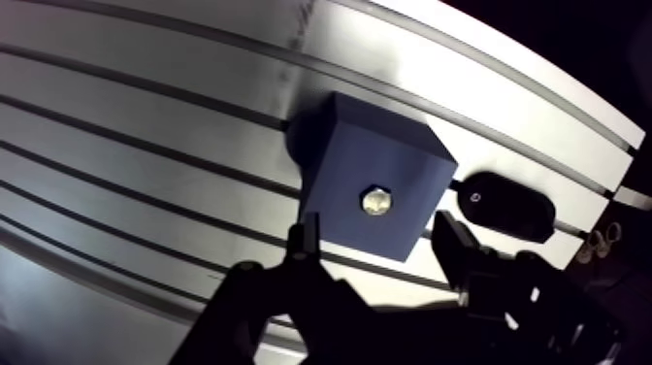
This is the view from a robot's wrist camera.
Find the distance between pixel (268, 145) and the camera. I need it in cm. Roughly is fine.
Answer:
27 cm
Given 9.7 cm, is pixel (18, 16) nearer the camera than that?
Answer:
nope
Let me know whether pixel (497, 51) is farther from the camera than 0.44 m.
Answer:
nope
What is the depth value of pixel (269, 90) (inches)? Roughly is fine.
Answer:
10 in
